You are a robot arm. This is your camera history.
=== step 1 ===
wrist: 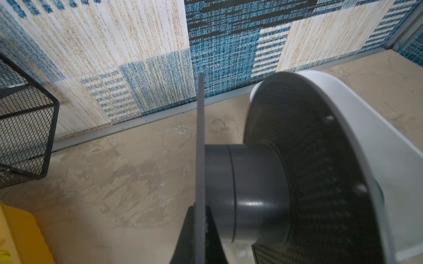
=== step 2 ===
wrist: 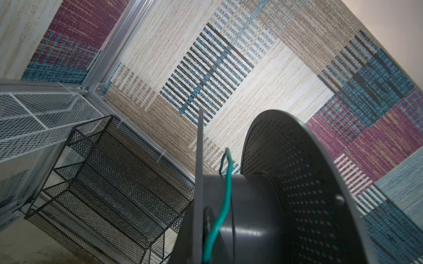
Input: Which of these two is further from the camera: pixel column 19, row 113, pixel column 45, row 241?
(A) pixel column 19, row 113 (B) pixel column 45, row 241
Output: (B)
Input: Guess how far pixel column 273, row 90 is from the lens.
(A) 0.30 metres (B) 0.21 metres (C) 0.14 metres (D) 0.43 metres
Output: (D)
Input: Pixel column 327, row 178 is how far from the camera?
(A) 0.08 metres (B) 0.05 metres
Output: (A)
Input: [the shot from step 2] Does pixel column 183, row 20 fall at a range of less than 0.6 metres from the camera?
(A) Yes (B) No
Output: (A)
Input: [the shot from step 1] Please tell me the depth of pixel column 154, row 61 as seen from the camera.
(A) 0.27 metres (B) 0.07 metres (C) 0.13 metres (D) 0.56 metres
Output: (A)
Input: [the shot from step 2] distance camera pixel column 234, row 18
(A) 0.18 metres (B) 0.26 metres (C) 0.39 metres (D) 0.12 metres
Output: (C)
